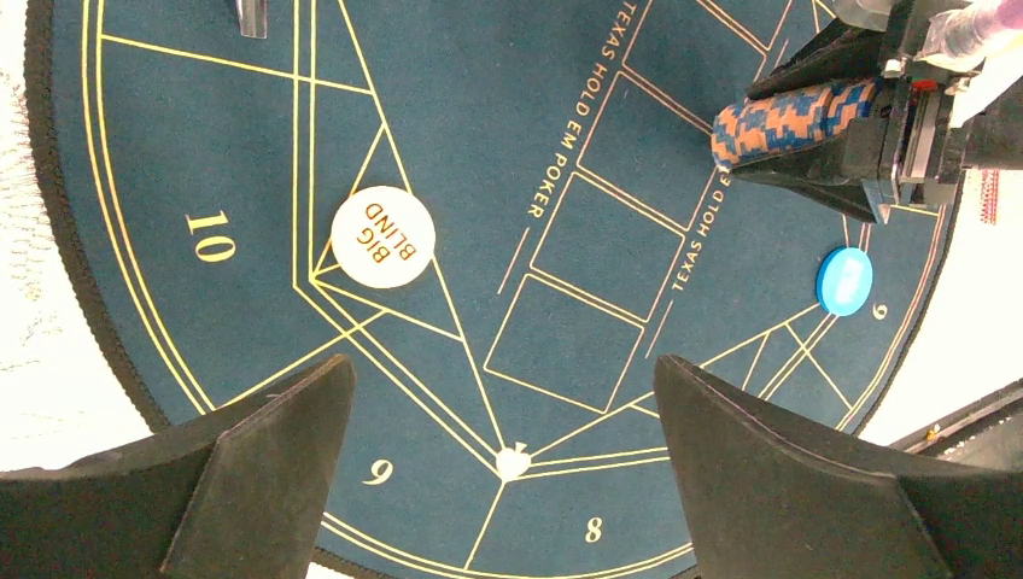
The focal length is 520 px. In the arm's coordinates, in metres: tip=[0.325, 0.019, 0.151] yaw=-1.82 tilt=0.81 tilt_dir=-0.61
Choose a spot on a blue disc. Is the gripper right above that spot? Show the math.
Blue disc: pixel (843, 278)
Going straight down, the gripper lands at: (422, 300)
Gap right in the picture ~ 0.304 m
Gap up in the picture ~ 0.003 m
Picture right, in the arm's axes = (cos(yaw), sin(yaw)) = (cos(-1.82), sin(-1.82)) = (-0.247, -0.969)
Picture up, in the arm's axes = (-sin(yaw), cos(yaw)) = (0.969, -0.247)
Move = gap right * picture right + gap up * picture up = 0.304 * (-0.247, -0.969) + 0.003 * (0.969, -0.247) = (-0.072, -0.295) m
New position = tip + move = (0.325, 0.019) + (-0.072, -0.295) = (0.253, -0.276) m
Distance to move = sqrt((-0.072)**2 + (-0.295)**2) = 0.304 m
Lined up (within 0.02 m)? 0.304 >= 0.02, so no
